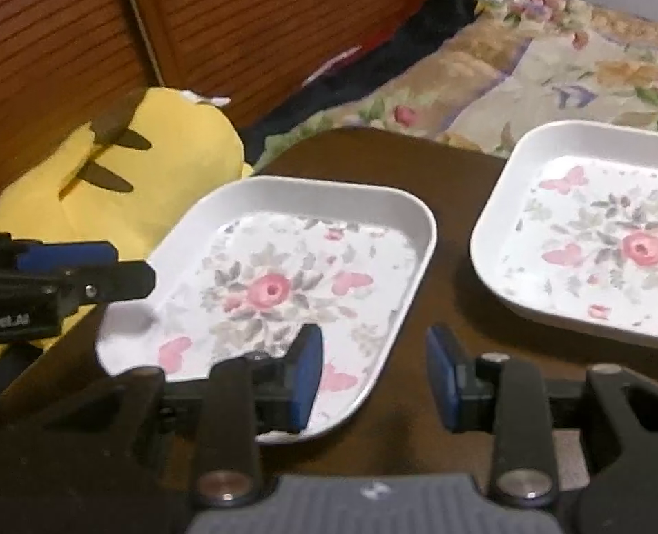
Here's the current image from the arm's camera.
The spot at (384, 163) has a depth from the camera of 12.6in.
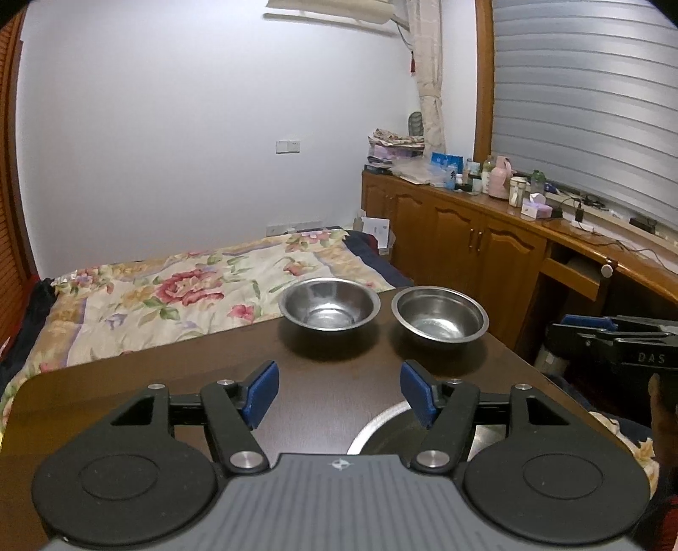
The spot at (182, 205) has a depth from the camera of 70.9in.
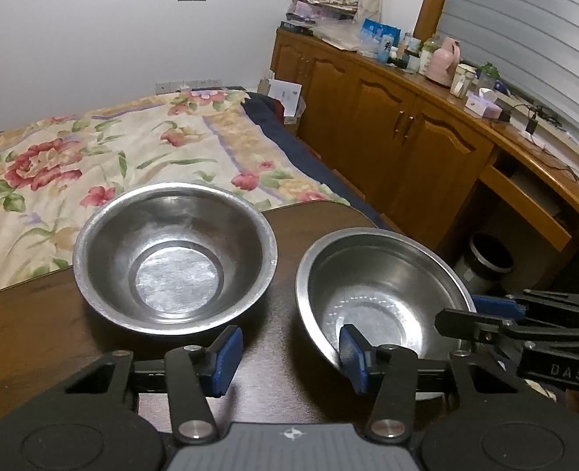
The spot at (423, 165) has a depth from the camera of 47.7in.
